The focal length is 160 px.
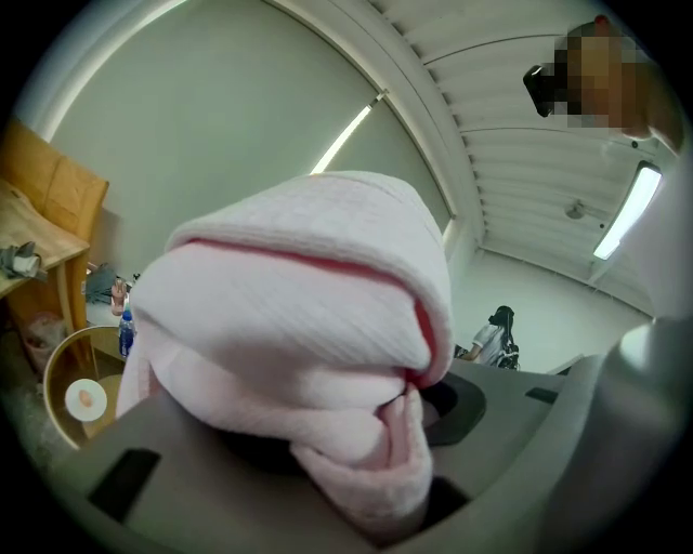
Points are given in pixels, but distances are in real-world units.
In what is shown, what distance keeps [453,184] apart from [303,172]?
157.7cm

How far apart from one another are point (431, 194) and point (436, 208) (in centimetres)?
20.7

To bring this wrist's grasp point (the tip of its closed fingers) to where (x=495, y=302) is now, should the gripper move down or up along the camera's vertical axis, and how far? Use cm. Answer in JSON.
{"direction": "down", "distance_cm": 35.9}

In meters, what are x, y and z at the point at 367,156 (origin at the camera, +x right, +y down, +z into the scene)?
(0.136, -0.857, 1.021)

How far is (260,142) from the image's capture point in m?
0.658

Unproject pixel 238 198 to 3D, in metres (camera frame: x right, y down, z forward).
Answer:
(-0.574, -0.402, 0.715)

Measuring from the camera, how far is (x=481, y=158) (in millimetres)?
1156

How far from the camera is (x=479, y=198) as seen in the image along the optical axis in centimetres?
162.2

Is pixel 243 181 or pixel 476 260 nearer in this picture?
pixel 243 181

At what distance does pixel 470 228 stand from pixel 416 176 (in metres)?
1.275

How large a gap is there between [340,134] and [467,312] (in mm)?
2748

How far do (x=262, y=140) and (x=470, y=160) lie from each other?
190.2 centimetres

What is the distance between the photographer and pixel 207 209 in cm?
64.0

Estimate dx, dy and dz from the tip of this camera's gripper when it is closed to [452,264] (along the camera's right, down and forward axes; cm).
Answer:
(131.4, -19.0, 177.9)

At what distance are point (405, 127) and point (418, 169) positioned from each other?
405 mm

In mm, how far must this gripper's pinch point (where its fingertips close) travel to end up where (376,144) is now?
1391

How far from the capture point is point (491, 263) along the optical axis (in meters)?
2.154

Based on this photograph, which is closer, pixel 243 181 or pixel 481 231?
pixel 243 181

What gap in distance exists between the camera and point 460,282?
231.0 centimetres

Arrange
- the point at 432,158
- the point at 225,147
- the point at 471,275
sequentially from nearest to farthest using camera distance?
the point at 225,147 → the point at 432,158 → the point at 471,275

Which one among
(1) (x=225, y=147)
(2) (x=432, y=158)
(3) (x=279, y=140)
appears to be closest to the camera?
(1) (x=225, y=147)

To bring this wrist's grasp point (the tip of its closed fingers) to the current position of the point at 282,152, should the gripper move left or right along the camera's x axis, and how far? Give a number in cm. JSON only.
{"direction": "left", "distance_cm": 37.6}

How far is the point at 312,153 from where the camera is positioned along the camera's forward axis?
831 mm

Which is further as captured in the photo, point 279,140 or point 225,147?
point 279,140

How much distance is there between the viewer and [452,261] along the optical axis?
185.5 cm

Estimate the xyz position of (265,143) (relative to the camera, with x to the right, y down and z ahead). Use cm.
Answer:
(-44.1, -70.4, 67.5)

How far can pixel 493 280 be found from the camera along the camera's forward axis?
2071 millimetres
